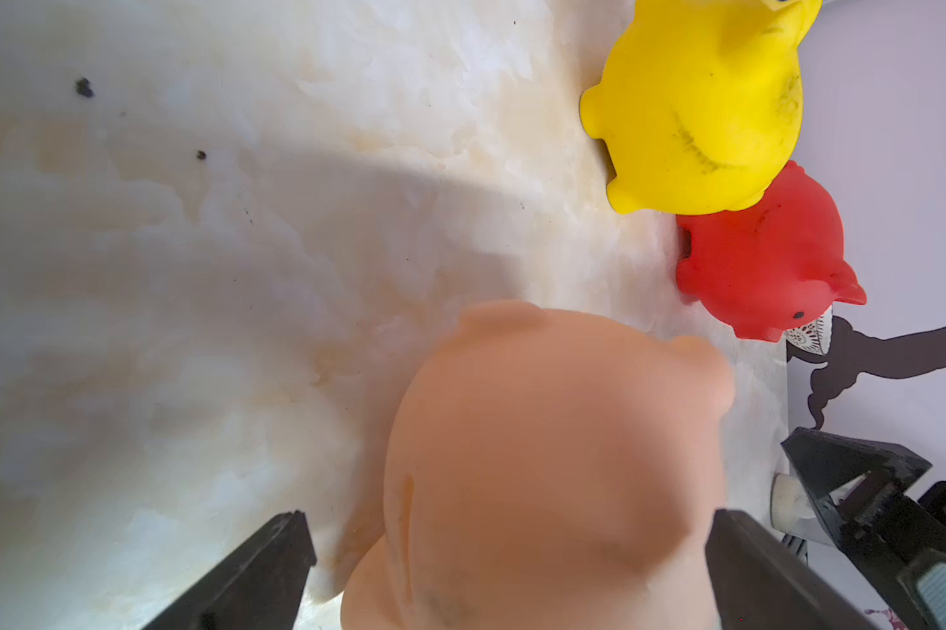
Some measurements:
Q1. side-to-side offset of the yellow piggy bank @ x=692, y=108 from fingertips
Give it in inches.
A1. Right: 3.5 inches.

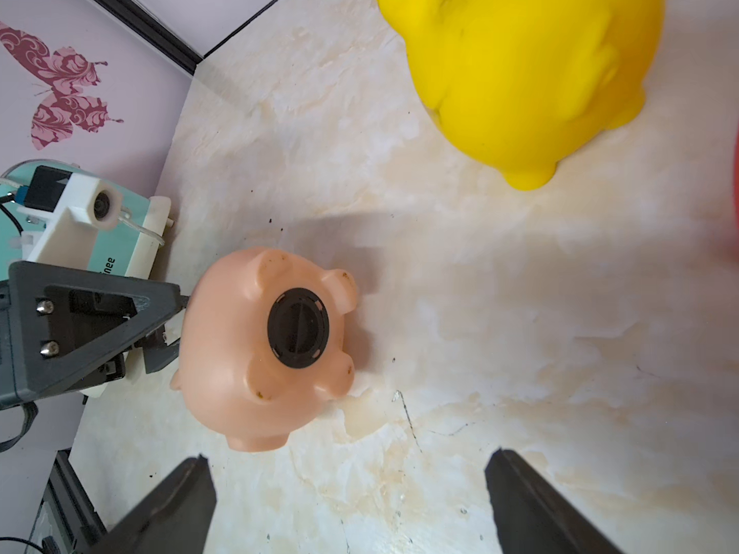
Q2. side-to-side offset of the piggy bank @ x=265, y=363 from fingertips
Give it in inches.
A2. Left: 1.7 inches.

